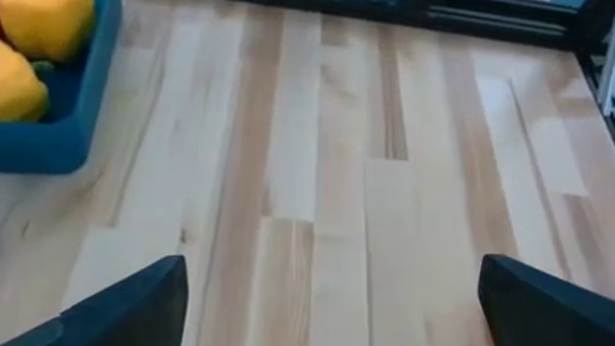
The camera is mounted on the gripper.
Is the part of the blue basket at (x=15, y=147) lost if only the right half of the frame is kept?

yes

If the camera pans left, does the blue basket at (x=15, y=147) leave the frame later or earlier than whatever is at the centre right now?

later

